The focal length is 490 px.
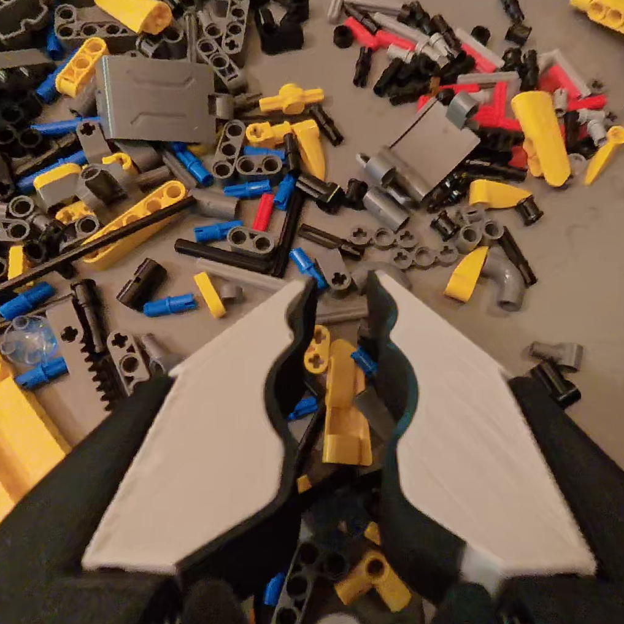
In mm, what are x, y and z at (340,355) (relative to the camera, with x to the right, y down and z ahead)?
(10, 14, 153)

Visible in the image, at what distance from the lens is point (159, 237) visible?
17.0 centimetres

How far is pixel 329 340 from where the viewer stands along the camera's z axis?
157 millimetres

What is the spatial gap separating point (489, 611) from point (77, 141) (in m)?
0.181

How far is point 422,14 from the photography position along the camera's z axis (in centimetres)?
19.5

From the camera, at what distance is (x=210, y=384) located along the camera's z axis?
0.310 ft

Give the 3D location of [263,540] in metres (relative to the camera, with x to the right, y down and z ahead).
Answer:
(-0.006, 0.032, 0.068)

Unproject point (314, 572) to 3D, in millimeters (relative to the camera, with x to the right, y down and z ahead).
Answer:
(1, 71, 131)

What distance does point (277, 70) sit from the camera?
0.192 metres

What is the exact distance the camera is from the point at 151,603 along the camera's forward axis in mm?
59

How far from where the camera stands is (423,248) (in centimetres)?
16.6

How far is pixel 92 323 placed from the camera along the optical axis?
15.6 centimetres

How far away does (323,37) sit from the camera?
0.197 metres
